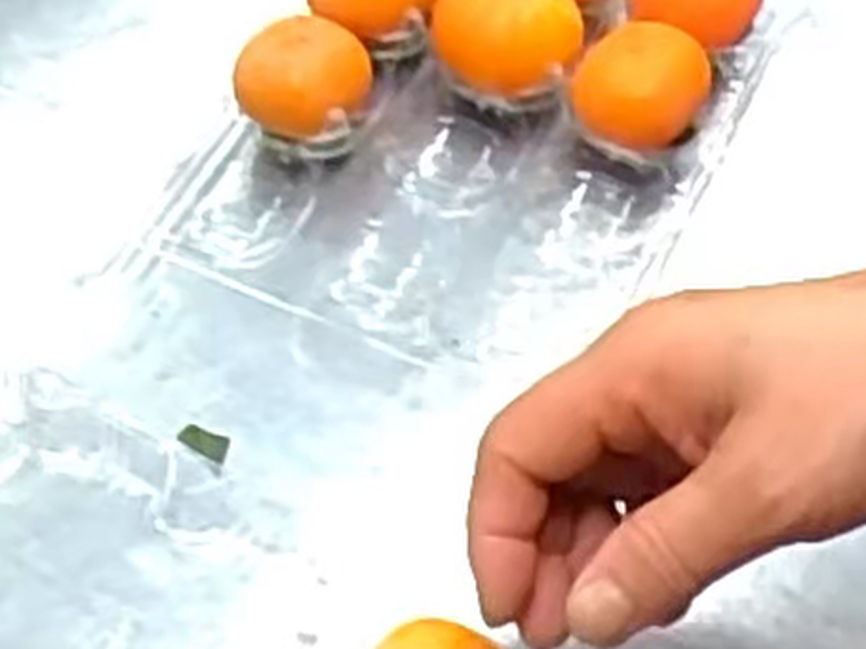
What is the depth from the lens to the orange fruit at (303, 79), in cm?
51.9
